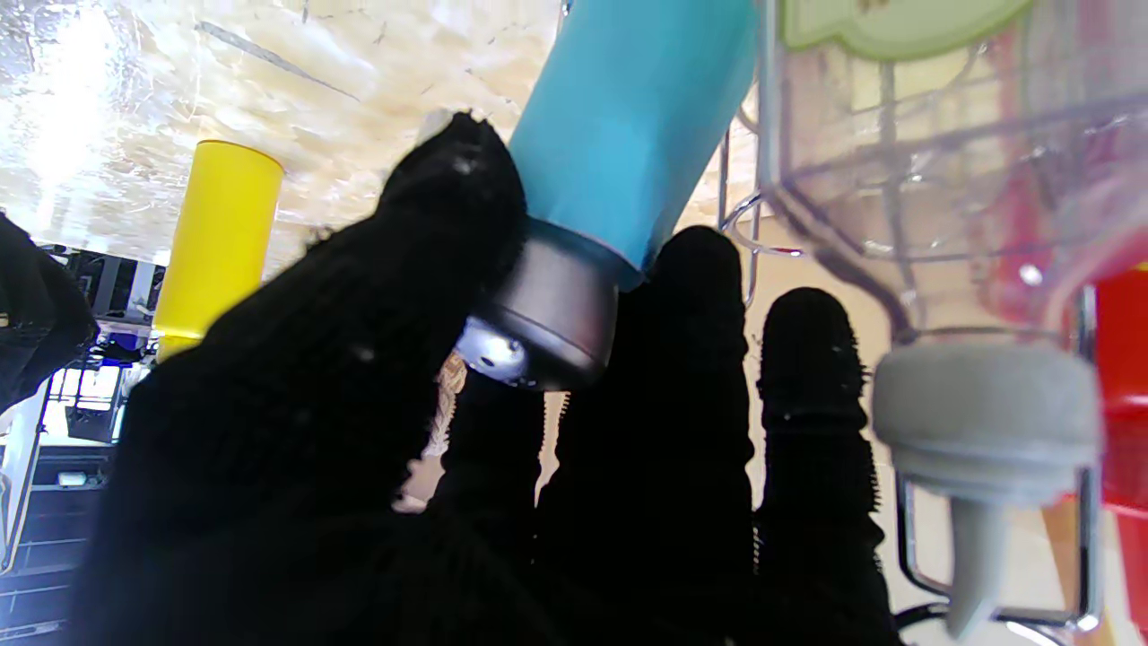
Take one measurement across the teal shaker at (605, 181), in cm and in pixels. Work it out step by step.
Actual size: about 4.0 cm
Edges: (512, 138), (680, 215)
Size in pixels = sqrt((680 - 512)^2 + (215 - 138)^2) = 185 px
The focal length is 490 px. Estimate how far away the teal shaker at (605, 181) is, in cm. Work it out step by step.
Depth = focal length * actual size / size in pixels = 490 * 4.0 / 185 = 10.6 cm
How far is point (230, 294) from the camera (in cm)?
27.9
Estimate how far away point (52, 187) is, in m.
0.39
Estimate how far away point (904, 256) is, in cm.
5.7
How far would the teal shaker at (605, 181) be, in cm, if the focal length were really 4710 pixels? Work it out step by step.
Depth = focal length * actual size / size in pixels = 4710 * 4.0 / 185 = 101.8 cm
